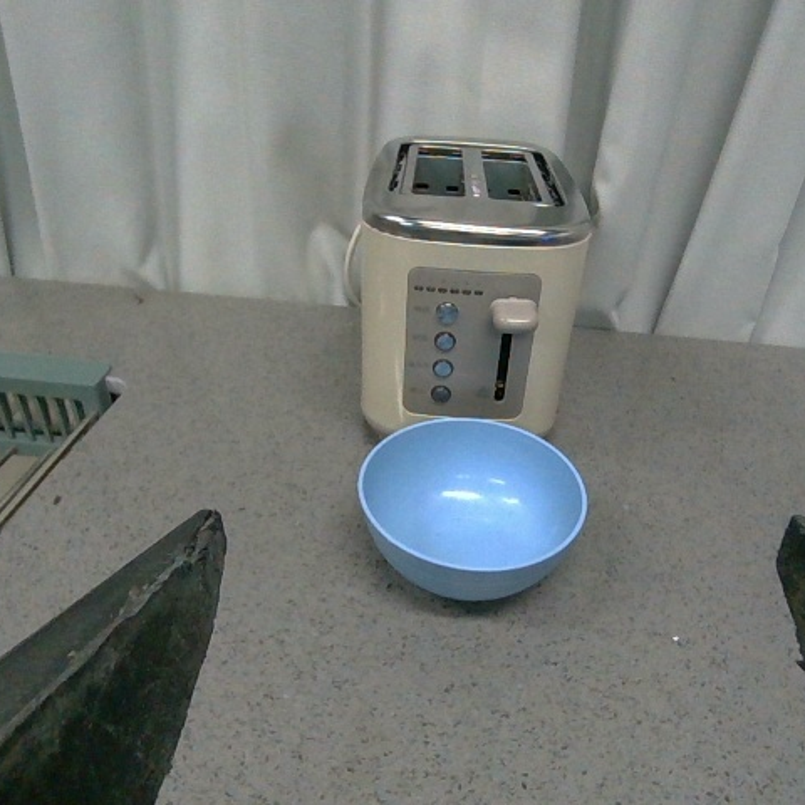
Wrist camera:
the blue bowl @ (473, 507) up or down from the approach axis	down
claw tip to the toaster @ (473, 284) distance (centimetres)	34.0
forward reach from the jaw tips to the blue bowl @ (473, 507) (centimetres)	28.6
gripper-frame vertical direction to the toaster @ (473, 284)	down
